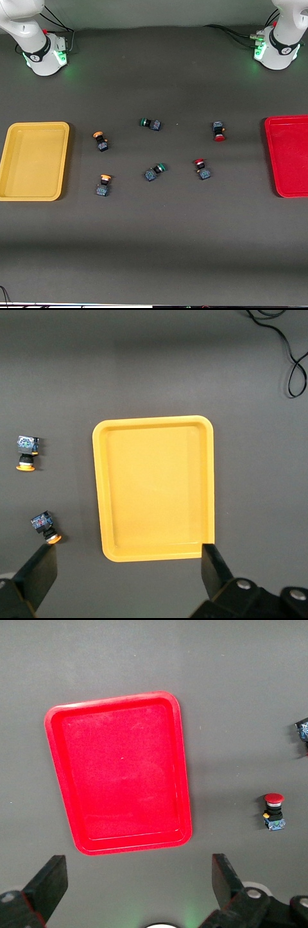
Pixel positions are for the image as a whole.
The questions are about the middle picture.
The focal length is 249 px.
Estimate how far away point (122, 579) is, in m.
0.631
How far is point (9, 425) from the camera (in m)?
0.577
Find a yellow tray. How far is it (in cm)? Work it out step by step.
Pixel: (155, 487)
Endpoints: (151, 418), (159, 559)
Apparent size = sqrt((159 - 151)**2 + (559 - 418)**2) = 141 px
Real size ~ 33.2 cm
Distance = focal length * real size / apparent size = 249 * 33.2 / 141 = 58.6 cm
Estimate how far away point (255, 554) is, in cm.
61.6
